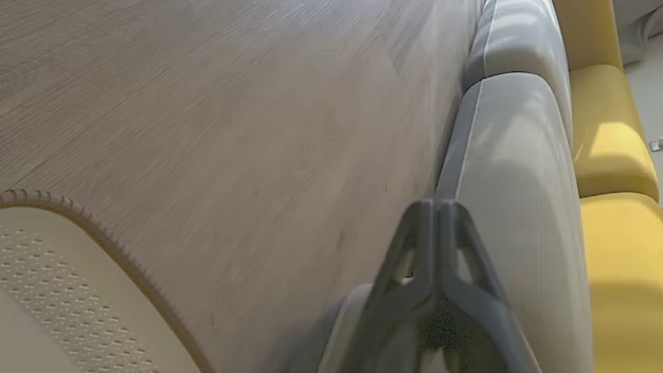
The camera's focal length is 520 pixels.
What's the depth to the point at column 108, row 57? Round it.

around 25 inches

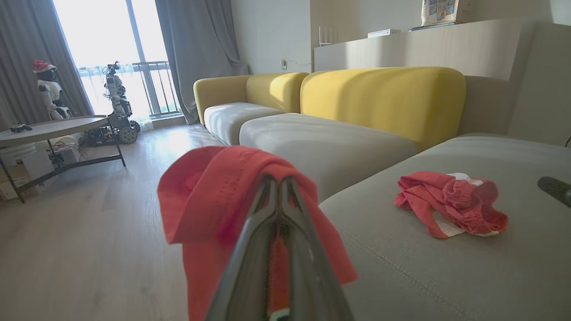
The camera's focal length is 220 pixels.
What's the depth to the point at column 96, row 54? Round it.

around 111 inches

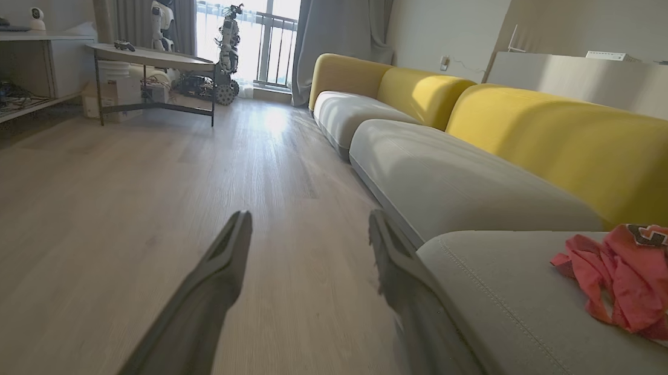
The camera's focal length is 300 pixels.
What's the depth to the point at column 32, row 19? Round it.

around 63 inches

